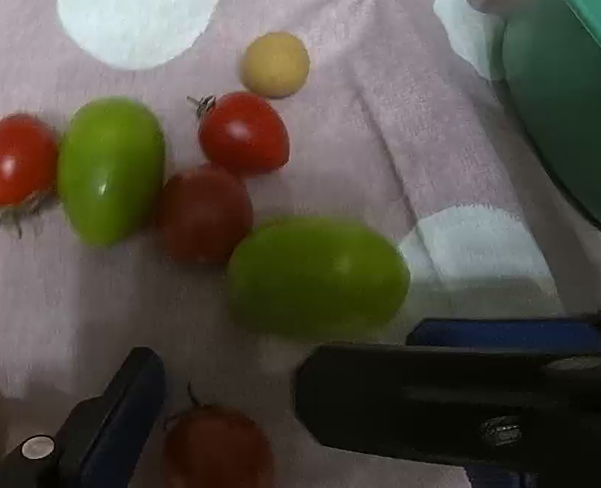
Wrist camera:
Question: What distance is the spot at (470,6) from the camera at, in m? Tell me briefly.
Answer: Roughly 0.249 m from the viewpoint.

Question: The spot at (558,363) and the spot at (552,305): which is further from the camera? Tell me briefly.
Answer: The spot at (552,305) is deeper.

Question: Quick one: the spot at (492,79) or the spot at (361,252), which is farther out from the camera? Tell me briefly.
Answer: It's the spot at (492,79).

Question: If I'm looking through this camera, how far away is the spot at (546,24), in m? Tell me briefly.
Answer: Somewhere near 0.178 m.

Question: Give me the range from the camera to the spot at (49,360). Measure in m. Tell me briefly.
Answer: Somewhere near 0.111 m.

